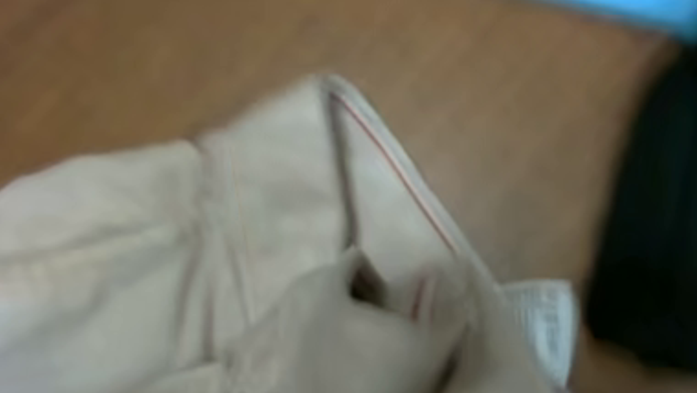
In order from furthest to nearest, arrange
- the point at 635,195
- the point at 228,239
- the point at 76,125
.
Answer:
the point at 76,125 → the point at 228,239 → the point at 635,195

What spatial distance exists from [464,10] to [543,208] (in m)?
0.076

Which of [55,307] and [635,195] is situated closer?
[635,195]

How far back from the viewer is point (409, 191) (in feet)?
0.669

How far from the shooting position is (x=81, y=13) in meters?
0.247

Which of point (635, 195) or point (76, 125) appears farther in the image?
point (76, 125)

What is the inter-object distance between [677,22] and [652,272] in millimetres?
82

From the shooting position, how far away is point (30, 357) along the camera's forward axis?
0.700ft

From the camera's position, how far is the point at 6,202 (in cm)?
23.3

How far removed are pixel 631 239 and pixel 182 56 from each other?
174 mm

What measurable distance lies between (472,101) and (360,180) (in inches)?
1.85

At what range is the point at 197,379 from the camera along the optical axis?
20.2cm

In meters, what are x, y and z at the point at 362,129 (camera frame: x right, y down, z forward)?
(0.005, -0.023, 0.212)

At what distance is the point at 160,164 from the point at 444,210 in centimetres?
10.7

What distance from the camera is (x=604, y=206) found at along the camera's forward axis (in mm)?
191

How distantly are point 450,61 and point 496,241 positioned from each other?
65 mm

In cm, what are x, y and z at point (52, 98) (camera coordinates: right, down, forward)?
(-12.0, -4.0, 24.1)

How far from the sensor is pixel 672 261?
0.180m

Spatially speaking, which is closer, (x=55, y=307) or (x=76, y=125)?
(x=55, y=307)

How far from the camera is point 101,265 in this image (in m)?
0.215

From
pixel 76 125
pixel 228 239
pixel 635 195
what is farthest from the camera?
pixel 76 125

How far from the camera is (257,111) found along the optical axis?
22.1 cm

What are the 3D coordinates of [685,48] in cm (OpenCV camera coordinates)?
(10.9, -4.8, 19.5)
